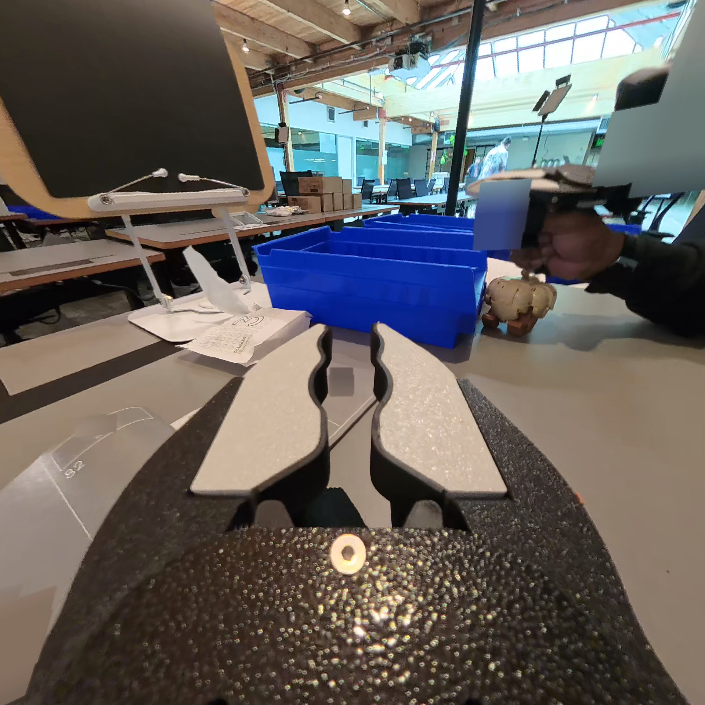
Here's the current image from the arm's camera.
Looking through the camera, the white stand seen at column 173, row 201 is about 41cm away.
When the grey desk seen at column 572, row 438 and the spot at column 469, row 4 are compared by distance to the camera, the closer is the grey desk seen at column 572, row 438.
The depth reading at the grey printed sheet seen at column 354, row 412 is 26cm.
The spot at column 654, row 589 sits 15cm from the camera.
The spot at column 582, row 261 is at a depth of 35cm.
